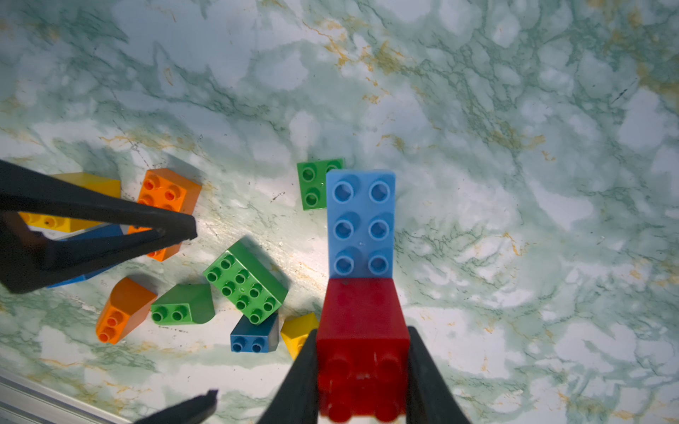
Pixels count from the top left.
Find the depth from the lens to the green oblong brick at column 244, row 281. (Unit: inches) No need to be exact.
The depth is 8 in.
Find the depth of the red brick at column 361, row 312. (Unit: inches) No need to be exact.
The depth is 4 in.
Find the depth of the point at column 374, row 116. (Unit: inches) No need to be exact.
The depth is 8 in.
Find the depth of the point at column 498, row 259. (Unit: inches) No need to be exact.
The depth is 9 in.
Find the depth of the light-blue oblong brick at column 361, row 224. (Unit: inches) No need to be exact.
The depth is 4 in.
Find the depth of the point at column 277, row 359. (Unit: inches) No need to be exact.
The depth is 9 in.
